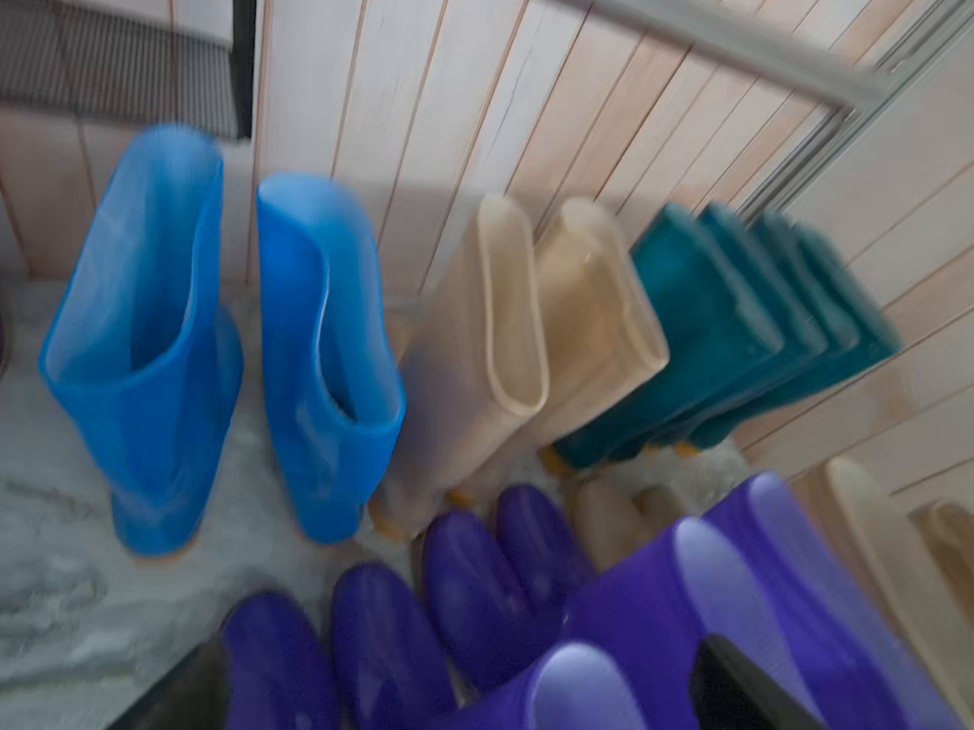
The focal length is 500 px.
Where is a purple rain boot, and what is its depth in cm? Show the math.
Pixel: (392, 670)
Opposite edges: (341, 687), (442, 650)
Size in the image = sqrt((442 - 341)**2 + (687 - 650)**2) = 108 px
Actual size ~ 8.0 cm
Depth = focal length * actual size / size in the image = 500 * 8.0 / 108 = 37.0 cm
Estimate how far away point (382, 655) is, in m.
0.37
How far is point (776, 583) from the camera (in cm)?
27.2
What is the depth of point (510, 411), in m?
0.26
